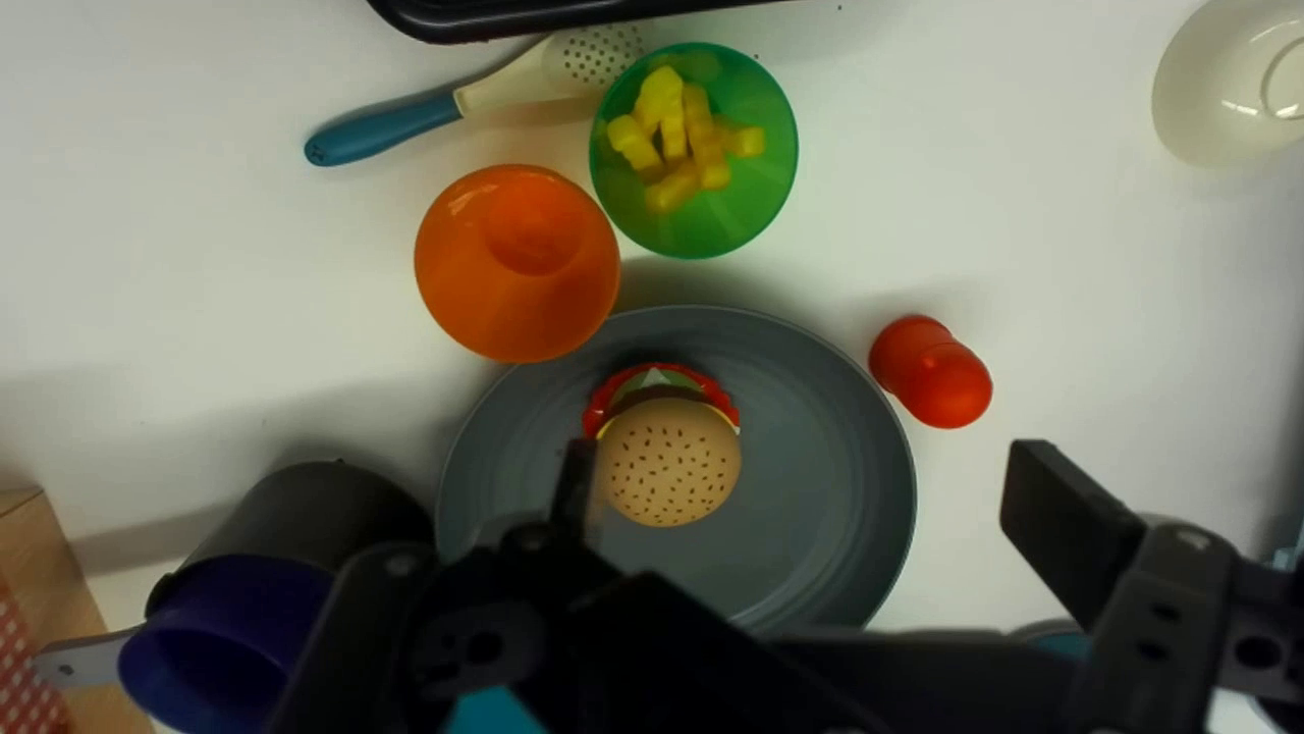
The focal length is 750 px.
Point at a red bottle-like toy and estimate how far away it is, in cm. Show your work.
Position in the image: (932, 371)
Edges: (902, 403), (960, 342)
Span in pixels = √((960 - 902)² + (403 - 342)²) = 84 px
Physical span ≈ 3.9 cm
Distance from the camera = focal length · physical span / span in pixels = 750 · 3.9 / 84 = 34.8 cm
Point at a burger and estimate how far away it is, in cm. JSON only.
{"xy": [668, 464], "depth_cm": 33.4}
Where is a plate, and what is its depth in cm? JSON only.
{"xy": [815, 407], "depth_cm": 39.9}
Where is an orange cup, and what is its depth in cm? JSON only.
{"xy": [518, 263], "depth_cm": 36.2}
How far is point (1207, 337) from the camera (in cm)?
41.0
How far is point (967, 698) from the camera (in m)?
0.09
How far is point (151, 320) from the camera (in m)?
0.36
